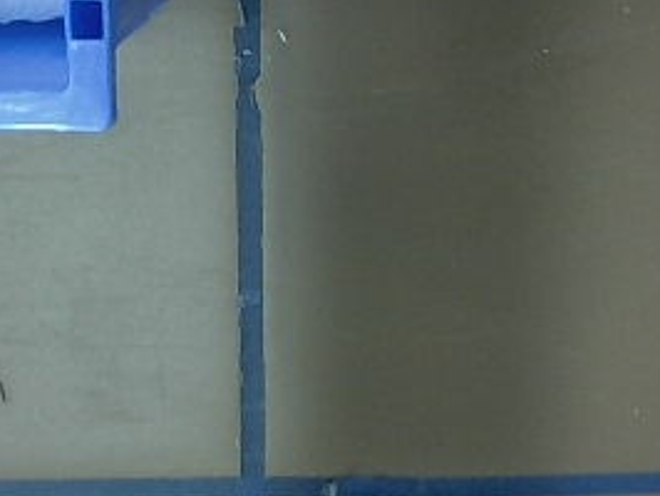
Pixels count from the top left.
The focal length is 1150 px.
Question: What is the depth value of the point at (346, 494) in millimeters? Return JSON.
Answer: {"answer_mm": 483}

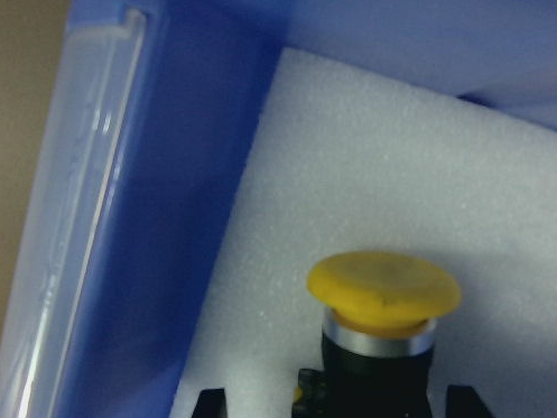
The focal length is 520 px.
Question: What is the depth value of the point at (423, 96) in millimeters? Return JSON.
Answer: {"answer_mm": 148}

